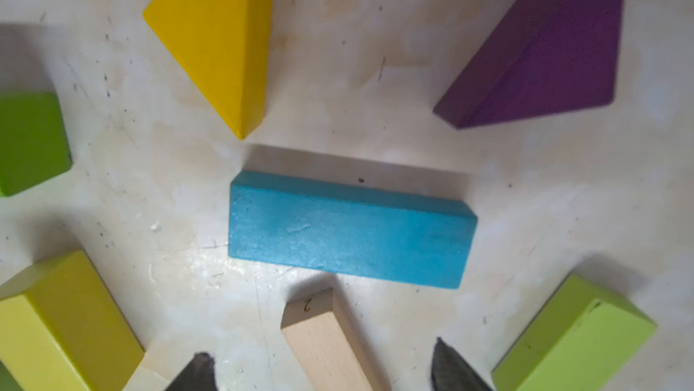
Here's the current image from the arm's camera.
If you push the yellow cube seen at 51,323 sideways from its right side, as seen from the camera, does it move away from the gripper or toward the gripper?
away from the gripper

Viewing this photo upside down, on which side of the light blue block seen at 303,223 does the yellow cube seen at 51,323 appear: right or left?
right

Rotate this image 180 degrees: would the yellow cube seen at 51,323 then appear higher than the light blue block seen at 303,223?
yes

